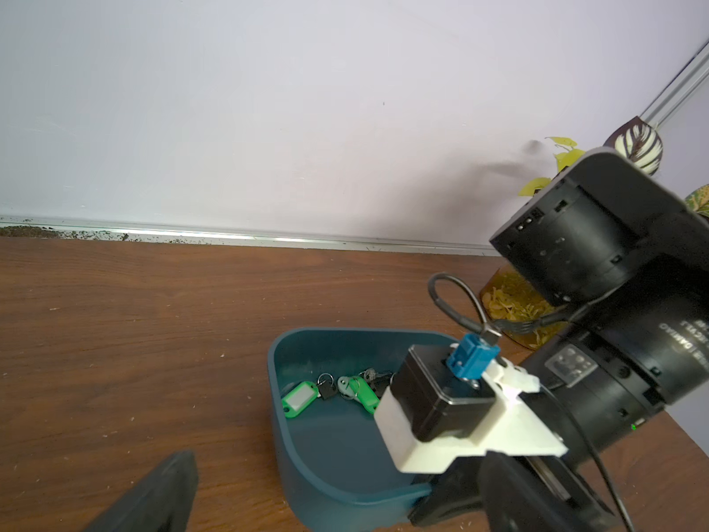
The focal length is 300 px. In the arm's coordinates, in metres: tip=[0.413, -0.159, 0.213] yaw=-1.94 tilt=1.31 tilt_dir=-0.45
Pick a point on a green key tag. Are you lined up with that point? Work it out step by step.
Green key tag: pixel (300, 397)
Spot straight below the gripper: below the picture
Gap right in the picture: about 0.025 m
Gap up in the picture: about 0.114 m
Picture right, in the arm's axes = (cos(yaw), sin(yaw)) = (cos(-1.94), sin(-1.94)) = (-0.361, -0.933)
Picture up, in the arm's axes = (-sin(yaw), cos(yaw)) = (0.933, -0.361)
Move = gap right * picture right + gap up * picture up = 0.025 * (-0.361, -0.933) + 0.114 * (0.933, -0.361) = (0.097, -0.064) m
New position = tip + move = (0.413, -0.159) + (0.097, -0.064) = (0.510, -0.223) m
Distance to move = sqrt(0.097^2 + (-0.064)^2) = 0.116 m
Lined up (within 0.02 m)? 0.116 >= 0.02, so no
